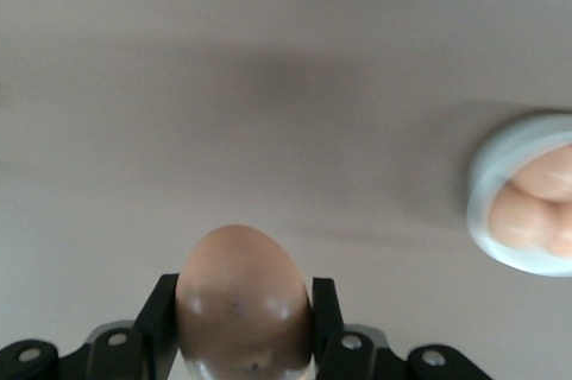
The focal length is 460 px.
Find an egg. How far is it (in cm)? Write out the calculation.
Position in the image: (242, 315)
Endpoints: (177, 326), (309, 318)
Size in the image = √((309 − 177)² + (326 − 318)²) = 132 px
Actual size ≈ 3.8 cm
Distance from the camera = focal length × actual size ÷ size in the image = 460 × 3.8 ÷ 132 = 13.2 cm
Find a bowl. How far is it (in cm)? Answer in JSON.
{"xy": [565, 192], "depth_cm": 28.5}
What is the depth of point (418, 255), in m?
0.39
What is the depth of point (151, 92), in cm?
32.6
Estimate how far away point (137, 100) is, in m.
0.33
